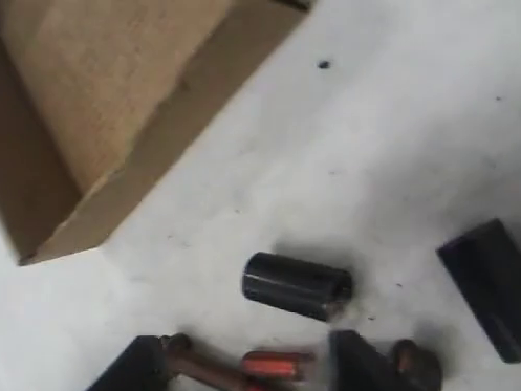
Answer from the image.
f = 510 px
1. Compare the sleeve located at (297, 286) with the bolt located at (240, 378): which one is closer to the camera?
The sleeve is closest.
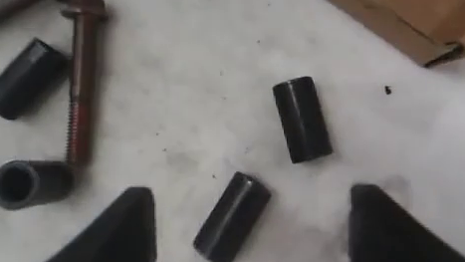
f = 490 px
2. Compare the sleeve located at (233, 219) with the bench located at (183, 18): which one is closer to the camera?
The sleeve is closest.
